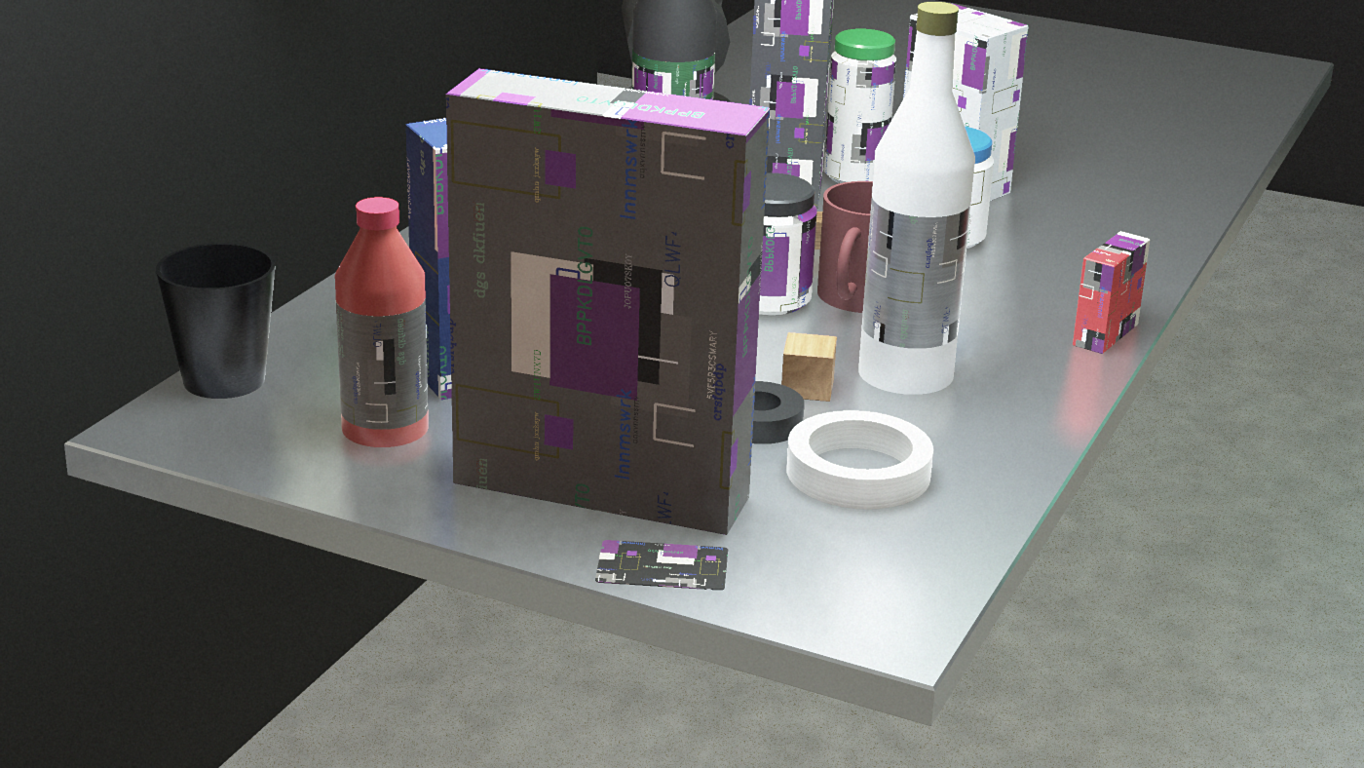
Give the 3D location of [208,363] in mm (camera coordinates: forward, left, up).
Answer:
(1599, 358, 16)

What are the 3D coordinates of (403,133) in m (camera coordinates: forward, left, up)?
(2.469, 0.325, 0.293)

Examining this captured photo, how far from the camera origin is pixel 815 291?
183.2 cm

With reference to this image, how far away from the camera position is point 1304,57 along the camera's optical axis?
4.012 metres

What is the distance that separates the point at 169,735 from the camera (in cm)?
229.5

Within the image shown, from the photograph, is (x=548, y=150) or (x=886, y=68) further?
(x=886, y=68)

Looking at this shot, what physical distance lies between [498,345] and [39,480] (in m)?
0.739

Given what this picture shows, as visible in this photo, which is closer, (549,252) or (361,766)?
(549,252)

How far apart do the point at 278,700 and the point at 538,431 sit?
113.9 cm

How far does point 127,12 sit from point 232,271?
1.457 feet

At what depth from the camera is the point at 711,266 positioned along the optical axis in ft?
4.509

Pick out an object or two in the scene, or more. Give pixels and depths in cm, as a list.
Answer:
- box (1111,291): 171.3 cm
- card (663,564): 142.1 cm

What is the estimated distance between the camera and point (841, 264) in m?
1.743

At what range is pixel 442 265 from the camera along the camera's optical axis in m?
1.577

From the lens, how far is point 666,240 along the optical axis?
54.19 inches

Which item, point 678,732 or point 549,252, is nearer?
point 549,252

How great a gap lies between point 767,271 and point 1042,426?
11.01 inches

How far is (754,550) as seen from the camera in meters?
1.443
